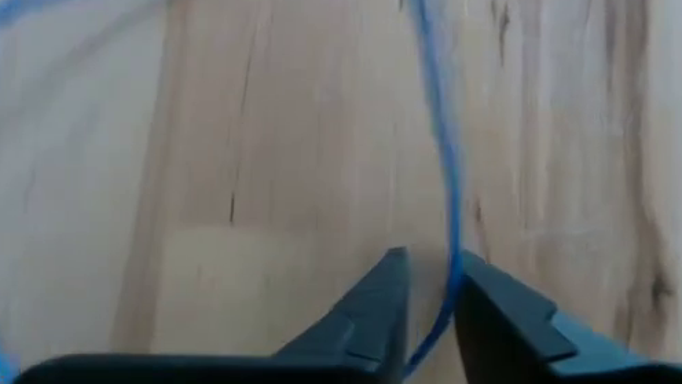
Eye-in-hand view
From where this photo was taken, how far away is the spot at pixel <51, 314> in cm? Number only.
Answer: 10.8
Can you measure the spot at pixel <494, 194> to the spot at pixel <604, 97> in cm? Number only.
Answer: 4.1
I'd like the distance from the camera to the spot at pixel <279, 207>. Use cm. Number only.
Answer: 10.9
